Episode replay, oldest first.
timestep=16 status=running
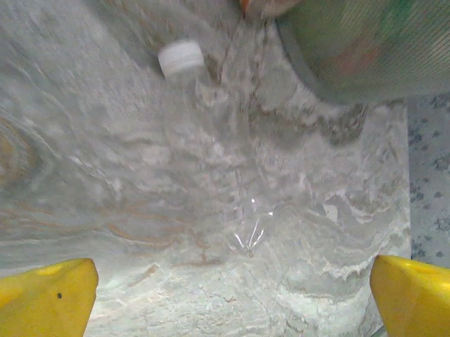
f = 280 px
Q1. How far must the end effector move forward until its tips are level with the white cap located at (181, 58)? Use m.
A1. Still 0.138 meters.

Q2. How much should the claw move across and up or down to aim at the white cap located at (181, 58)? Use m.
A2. Needs 0.036 meters to the left and 0.059 meters up to point at the white cap located at (181, 58).

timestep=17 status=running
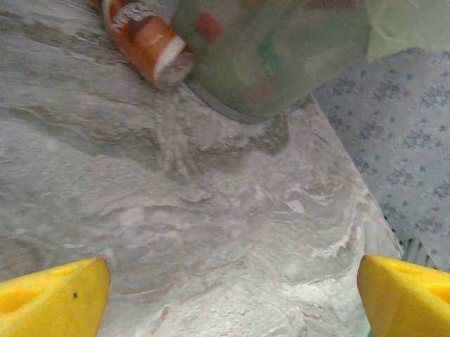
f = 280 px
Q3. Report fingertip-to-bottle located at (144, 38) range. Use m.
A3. Estimated at 0.266 meters.

